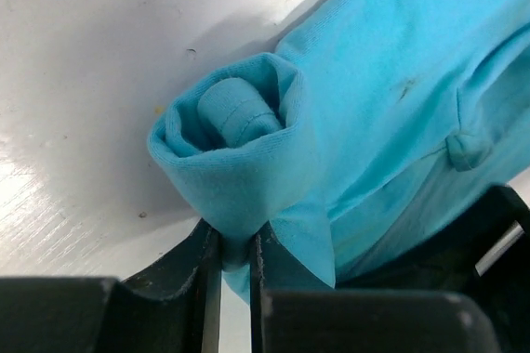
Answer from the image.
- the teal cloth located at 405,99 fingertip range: 3.6 inches.
